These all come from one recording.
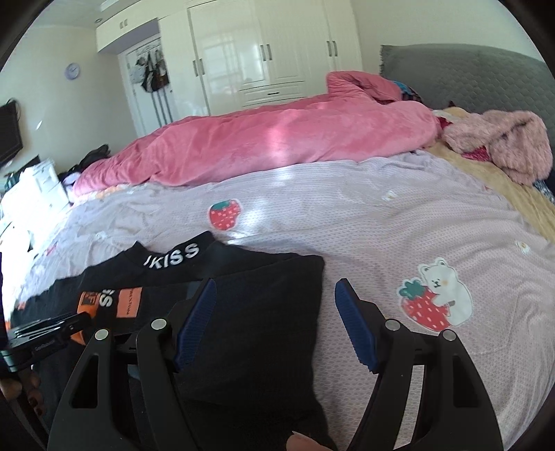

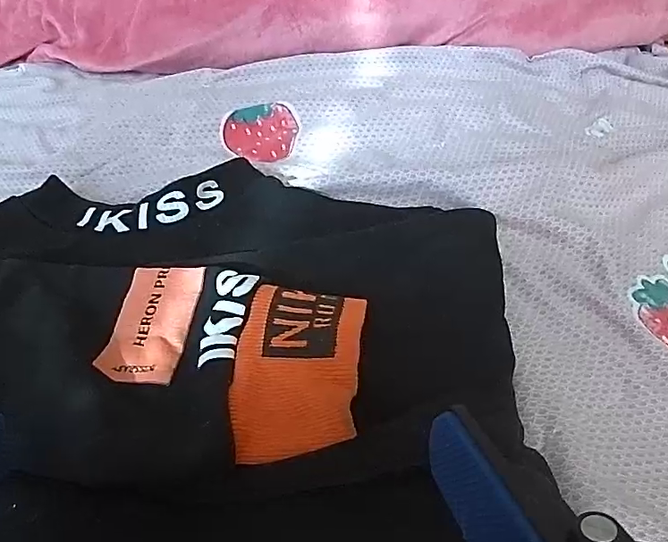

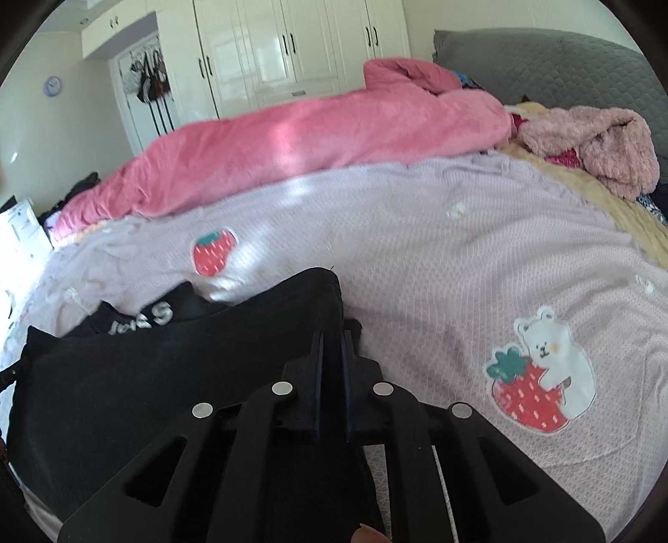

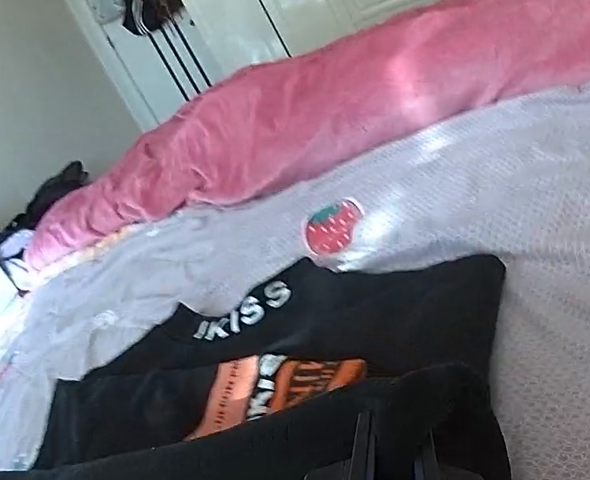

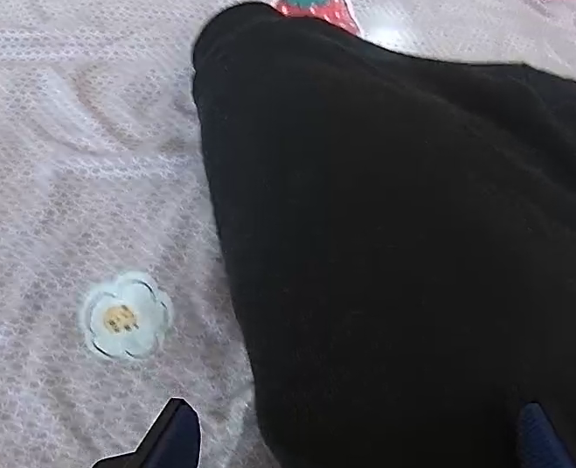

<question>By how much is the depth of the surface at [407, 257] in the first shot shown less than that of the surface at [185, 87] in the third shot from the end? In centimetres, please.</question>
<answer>140.6 cm</answer>
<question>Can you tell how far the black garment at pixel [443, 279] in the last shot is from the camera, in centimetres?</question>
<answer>13.4 cm</answer>
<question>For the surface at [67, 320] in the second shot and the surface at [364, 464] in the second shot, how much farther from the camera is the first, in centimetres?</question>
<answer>5.2 cm</answer>
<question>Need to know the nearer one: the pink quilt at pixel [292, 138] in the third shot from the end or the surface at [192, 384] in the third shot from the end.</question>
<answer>The surface at [192, 384] in the third shot from the end</answer>
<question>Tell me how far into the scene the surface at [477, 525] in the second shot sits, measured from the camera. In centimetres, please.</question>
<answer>9.5 cm</answer>
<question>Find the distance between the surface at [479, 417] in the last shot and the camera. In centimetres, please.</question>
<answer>11.3 cm</answer>
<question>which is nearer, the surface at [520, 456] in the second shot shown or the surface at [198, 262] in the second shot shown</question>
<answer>The surface at [520, 456] in the second shot shown</answer>
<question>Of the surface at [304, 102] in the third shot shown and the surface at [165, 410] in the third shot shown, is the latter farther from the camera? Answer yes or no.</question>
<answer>No</answer>
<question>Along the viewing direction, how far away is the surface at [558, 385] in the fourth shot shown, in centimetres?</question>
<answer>19.0 cm</answer>
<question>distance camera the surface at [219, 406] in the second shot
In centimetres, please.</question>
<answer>20.5 cm</answer>
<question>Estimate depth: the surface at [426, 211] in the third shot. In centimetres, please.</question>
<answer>26.5 cm</answer>
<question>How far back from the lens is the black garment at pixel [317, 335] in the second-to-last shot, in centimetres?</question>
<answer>29.7 cm</answer>
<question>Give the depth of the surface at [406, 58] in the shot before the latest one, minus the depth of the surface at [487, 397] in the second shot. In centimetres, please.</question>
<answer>25.8 cm</answer>
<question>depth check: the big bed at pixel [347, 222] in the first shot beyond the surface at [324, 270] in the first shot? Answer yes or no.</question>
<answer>Yes</answer>
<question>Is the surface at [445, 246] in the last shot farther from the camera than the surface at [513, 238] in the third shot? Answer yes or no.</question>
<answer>No</answer>
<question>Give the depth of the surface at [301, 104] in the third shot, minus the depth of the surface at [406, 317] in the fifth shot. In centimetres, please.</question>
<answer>22.0 cm</answer>
